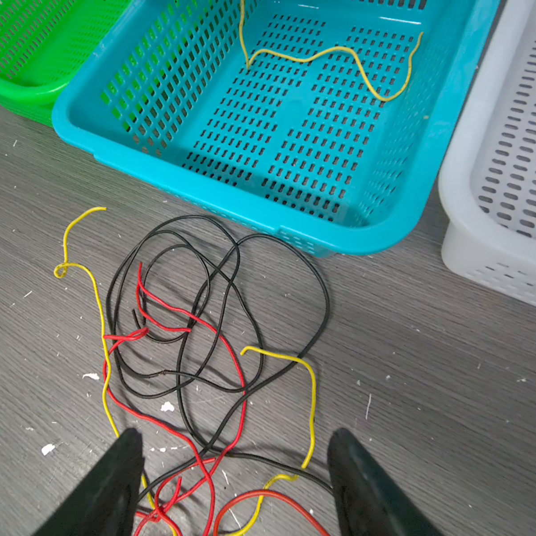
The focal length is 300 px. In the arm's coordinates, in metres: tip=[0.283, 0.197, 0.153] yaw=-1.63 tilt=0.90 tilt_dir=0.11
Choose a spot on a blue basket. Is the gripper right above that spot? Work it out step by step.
Blue basket: pixel (275, 144)
Going straight down, the gripper lands at: (280, 426)
Gap right in the image ≈ 0.007 m
Gap up in the image ≈ 0.237 m
Image right, in the arm's axes = (cos(yaw), sin(yaw)) = (cos(-1.63), sin(-1.63)) = (-0.059, -0.998)
Image up, in the arm's axes = (-sin(yaw), cos(yaw)) = (0.998, -0.059)
Move = gap right × image right + gap up × image up = 0.007 × (-0.059, -0.998) + 0.237 × (0.998, -0.059) = (0.236, -0.021) m
Target = tip + move = (0.283, 0.197) + (0.236, -0.021) = (0.519, 0.176) m
Distance to move = √(0.236² + (-0.021)²) = 0.237 m
Lined up (within 0.02 m)? 0.237 ≥ 0.02, so no
